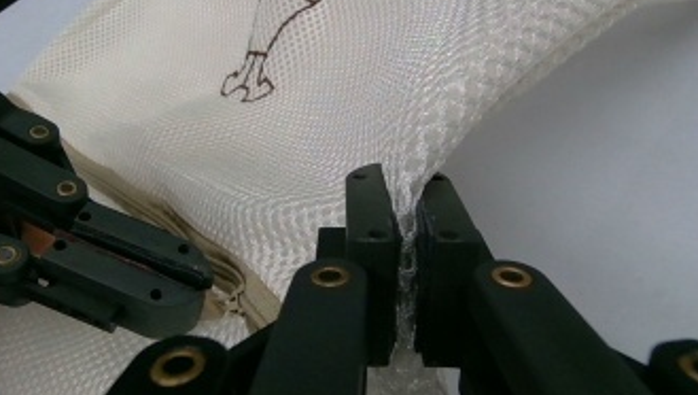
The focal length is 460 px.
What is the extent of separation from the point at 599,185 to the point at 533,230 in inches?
1.20

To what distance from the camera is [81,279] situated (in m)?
0.121

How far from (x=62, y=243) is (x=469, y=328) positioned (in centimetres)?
10.9

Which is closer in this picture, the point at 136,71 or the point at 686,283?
the point at 686,283

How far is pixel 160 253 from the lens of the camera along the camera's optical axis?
0.114 metres

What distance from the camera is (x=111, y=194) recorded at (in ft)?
0.731

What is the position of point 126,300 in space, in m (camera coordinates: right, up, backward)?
(-0.058, -0.027, -0.120)

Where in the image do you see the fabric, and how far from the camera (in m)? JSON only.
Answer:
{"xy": [499, 71], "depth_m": 0.104}

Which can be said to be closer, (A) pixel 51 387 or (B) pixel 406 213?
(B) pixel 406 213

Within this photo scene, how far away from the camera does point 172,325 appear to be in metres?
0.114

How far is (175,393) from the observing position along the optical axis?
0.051m

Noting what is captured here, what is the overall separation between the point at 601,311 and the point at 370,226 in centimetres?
10.3

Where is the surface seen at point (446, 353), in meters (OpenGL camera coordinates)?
(0.017, -0.027, -0.081)

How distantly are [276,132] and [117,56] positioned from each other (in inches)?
5.93

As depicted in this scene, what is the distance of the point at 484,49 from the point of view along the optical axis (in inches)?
4.48

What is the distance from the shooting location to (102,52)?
0.977ft

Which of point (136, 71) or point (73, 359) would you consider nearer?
point (73, 359)

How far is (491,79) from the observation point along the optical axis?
10.4cm
